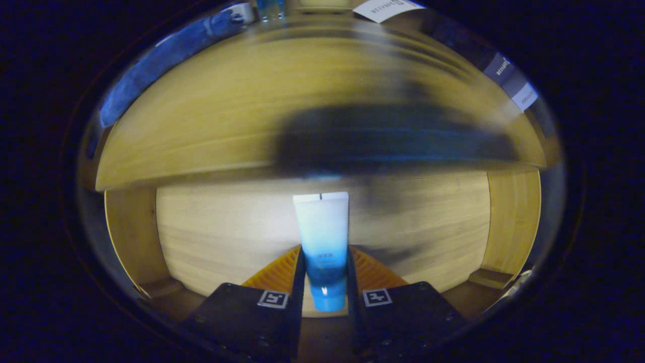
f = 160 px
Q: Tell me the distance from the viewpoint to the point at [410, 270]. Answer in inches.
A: 6.1
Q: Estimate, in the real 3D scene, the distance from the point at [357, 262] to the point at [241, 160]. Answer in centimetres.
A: 13.8
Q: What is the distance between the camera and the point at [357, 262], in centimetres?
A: 11.2
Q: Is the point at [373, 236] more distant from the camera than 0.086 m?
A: yes
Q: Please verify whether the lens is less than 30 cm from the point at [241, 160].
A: yes
